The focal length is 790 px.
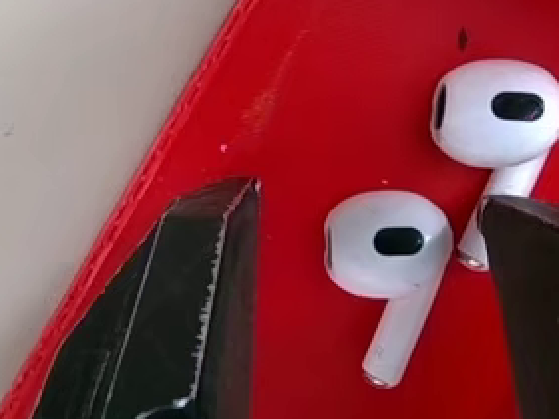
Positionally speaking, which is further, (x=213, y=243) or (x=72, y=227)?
(x=72, y=227)

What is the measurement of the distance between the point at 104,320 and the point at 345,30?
5.4 cm

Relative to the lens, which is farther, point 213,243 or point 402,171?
point 402,171

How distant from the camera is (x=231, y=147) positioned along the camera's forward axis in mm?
111

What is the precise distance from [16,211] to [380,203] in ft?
0.164

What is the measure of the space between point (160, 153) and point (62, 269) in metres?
0.022

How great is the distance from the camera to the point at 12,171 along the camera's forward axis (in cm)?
10.9

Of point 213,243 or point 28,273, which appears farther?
point 28,273

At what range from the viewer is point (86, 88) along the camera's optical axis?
0.350ft

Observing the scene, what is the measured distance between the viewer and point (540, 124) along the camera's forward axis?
10.0 centimetres

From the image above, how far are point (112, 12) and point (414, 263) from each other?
0.052m

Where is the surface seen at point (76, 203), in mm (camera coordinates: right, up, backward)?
(-28, 1, -111)

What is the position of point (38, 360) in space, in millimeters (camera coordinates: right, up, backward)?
(-35, -22, -117)

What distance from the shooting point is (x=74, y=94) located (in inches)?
4.21

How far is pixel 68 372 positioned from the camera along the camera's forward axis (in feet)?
0.225

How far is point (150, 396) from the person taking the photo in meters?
0.064

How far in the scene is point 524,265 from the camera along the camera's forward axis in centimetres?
10.3

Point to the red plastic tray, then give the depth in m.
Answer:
(291, 10), 0.106 m
